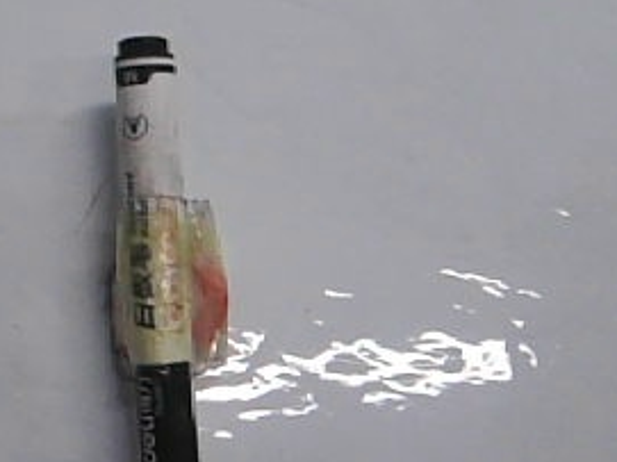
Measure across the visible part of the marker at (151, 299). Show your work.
Physical size ≈ 1.9 cm
Edges: (114, 300), (191, 298)
Apparent size = √((191 - 114)² + (300 - 298)²) = 77 px
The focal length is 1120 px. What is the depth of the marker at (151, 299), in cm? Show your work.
Distance = focal length · physical size / apparent size = 1120 · 1.9 / 77 = 27.6 cm
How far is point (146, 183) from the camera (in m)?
0.267
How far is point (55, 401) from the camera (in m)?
0.289
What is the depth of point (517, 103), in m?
0.304
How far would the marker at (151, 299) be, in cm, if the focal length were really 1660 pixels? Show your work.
Distance = focal length · physical size / apparent size = 1660 · 1.9 / 77 = 41.0 cm
